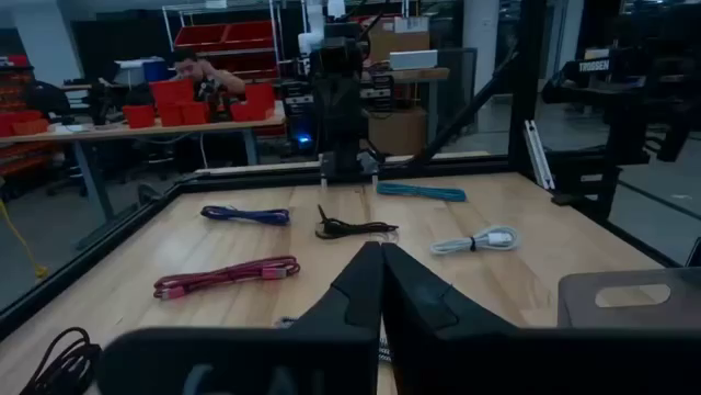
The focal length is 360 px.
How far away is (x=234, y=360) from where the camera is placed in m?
0.034

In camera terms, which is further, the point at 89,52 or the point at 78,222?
the point at 89,52

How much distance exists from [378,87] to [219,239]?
36.5 centimetres

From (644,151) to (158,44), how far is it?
218.10 inches

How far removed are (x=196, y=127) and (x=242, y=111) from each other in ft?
1.004

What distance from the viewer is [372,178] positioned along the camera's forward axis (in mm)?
760

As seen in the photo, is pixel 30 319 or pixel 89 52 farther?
pixel 89 52

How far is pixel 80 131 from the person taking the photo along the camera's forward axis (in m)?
2.446

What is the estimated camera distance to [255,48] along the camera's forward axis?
15.446ft

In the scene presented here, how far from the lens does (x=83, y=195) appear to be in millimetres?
3674

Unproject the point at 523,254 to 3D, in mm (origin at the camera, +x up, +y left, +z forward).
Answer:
(-68, -219, 454)

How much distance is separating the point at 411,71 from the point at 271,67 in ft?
9.871

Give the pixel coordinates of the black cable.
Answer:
(353, 228)

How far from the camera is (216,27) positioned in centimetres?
472.5

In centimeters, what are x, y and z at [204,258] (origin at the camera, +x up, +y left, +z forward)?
(-8.1, 21.0, 49.9)

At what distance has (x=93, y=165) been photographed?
2.785 meters

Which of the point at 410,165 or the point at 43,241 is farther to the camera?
the point at 43,241

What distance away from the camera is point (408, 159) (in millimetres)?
795
